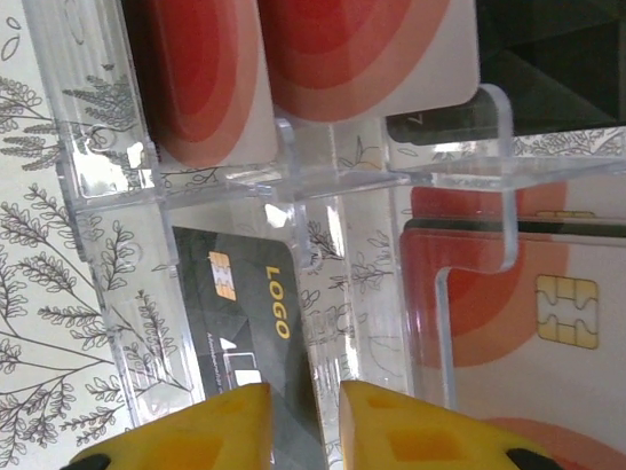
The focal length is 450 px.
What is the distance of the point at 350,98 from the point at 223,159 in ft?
0.096

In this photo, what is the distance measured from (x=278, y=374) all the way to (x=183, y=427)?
26 millimetres

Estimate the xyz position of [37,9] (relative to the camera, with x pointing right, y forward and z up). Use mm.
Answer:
(-79, 124, 65)

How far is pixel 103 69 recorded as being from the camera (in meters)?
0.131

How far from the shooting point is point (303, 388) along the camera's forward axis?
8.7cm

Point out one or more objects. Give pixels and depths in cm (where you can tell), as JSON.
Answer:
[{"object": "clear rack", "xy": [321, 175]}, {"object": "dark card marked LOGO", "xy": [235, 302], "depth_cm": 9.9}, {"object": "chip card", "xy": [551, 313]}]

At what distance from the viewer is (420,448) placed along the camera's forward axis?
0.072 m

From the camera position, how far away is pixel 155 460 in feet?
0.214

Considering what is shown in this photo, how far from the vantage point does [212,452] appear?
0.230 ft

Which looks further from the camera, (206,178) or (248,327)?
(206,178)

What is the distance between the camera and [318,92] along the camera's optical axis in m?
0.077

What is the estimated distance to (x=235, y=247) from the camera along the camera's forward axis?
94 millimetres

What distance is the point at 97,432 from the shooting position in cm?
15.2

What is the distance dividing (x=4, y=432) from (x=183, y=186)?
0.333ft

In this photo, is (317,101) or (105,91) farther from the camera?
(105,91)

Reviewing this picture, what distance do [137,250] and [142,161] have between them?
0.029m

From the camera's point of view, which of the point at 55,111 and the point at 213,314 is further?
the point at 55,111

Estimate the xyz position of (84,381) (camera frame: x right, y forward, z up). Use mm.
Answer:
(-77, 147, -49)
